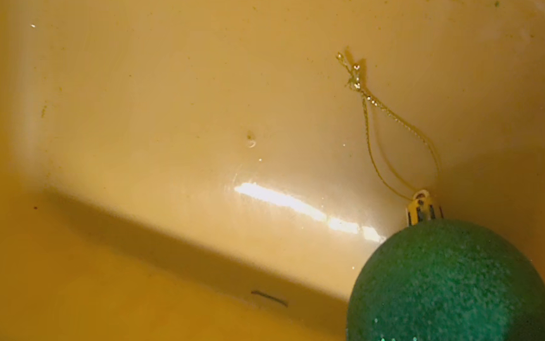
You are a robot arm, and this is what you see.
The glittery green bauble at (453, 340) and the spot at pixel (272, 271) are 3.5 inches apart.
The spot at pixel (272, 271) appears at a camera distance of 6.8 inches.
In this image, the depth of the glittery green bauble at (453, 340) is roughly 3.6 inches.
